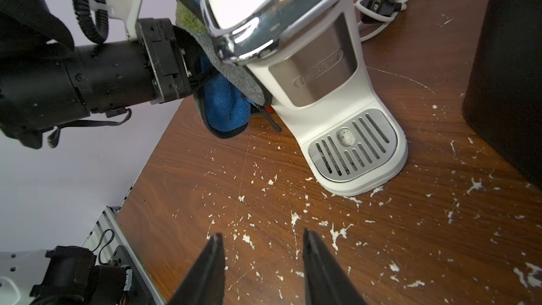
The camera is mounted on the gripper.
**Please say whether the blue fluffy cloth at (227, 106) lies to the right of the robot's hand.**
no

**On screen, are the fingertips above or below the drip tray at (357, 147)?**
The fingertips appear below the drip tray at (357, 147) in the image.

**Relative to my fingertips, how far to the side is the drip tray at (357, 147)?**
Roughly 12.4 cm to the right for the drip tray at (357, 147).

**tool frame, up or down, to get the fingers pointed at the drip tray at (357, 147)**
In the end effector's frame, the vertical direction toward the drip tray at (357, 147) is down.

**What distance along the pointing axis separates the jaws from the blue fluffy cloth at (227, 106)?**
Around 17.9 cm to go.

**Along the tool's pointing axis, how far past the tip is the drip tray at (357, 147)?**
Approximately 15.8 cm.

